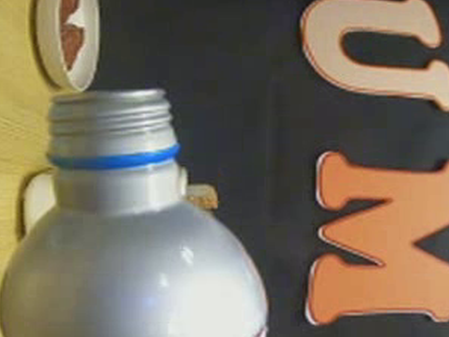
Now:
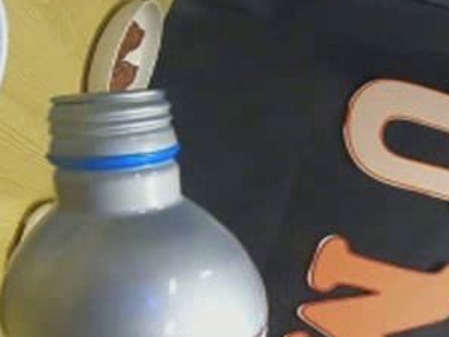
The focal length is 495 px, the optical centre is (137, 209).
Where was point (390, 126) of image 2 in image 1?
[347, 38]
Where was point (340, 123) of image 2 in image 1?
[298, 43]
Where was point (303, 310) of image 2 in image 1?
[323, 232]
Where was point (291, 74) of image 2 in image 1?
[235, 8]
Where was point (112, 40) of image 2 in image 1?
[49, 5]
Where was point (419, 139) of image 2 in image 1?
[379, 46]
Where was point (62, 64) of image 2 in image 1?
[8, 35]
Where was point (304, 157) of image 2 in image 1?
[274, 84]
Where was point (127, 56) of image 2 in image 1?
[70, 19]
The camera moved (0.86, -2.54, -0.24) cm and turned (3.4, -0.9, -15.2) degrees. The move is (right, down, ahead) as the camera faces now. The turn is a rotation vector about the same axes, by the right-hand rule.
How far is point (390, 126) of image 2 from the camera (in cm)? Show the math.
In image 1: (347, 38)
Lens distortion: too large to triangulate
Estimated depth ≈ 81.8 cm
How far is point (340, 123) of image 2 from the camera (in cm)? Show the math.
In image 1: (298, 43)
Lens distortion: too large to triangulate
Estimated depth ≈ 83.3 cm
